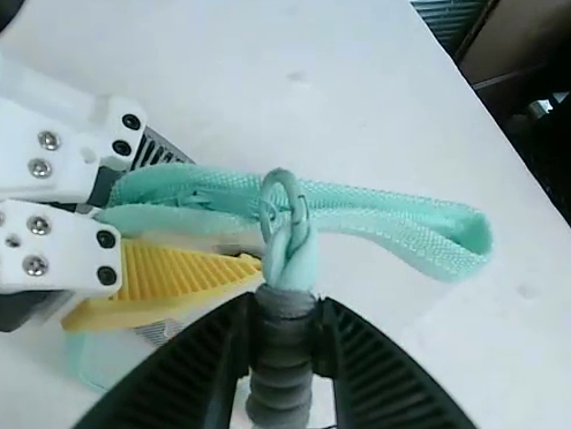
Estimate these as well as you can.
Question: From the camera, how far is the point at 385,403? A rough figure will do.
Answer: 4 inches.

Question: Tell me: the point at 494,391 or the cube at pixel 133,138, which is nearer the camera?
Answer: No cube in this image.

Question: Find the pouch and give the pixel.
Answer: 390,220

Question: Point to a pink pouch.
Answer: No pink pouch in view.

